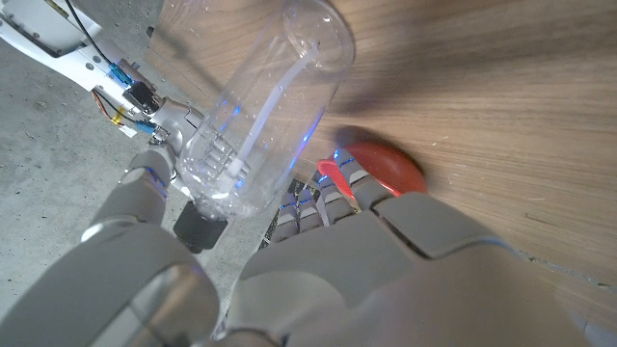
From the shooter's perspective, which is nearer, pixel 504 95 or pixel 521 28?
pixel 521 28

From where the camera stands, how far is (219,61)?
34.3 centimetres

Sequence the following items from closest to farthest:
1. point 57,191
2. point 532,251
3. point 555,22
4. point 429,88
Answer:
1. point 555,22
2. point 429,88
3. point 532,251
4. point 57,191

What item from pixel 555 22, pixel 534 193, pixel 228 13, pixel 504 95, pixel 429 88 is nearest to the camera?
pixel 555 22

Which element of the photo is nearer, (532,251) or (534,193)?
(534,193)

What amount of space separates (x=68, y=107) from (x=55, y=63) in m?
0.50

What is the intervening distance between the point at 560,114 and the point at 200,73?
1.724 ft

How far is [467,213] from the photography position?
29.9 centimetres

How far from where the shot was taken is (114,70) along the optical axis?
0.30m

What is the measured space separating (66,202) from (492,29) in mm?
1001

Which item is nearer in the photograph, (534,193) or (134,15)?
(534,193)

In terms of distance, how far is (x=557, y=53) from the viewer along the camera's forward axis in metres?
0.10

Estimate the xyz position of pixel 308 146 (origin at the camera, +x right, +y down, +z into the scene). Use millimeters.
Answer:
(10, -66, 473)

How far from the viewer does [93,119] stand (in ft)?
2.15

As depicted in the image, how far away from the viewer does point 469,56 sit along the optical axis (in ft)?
0.41

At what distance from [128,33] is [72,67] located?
1.835 feet

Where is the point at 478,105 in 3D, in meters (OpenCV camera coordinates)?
(0.119, -0.046, 0.147)

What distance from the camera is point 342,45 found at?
162 mm

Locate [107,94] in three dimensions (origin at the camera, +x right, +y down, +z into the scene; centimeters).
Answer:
(-28.8, -11.3, 31.7)

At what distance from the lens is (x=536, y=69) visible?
11.1 cm

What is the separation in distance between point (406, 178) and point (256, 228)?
951 millimetres

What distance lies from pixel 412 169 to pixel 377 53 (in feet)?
0.44

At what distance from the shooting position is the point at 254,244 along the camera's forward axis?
3.614 ft
